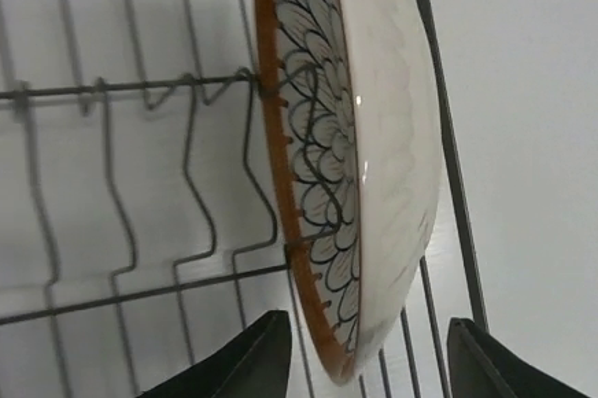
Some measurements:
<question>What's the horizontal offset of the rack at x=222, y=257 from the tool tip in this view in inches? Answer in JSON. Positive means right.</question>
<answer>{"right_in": -3}</answer>
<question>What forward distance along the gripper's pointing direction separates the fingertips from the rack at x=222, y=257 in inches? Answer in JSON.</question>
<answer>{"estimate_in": 5}</answer>
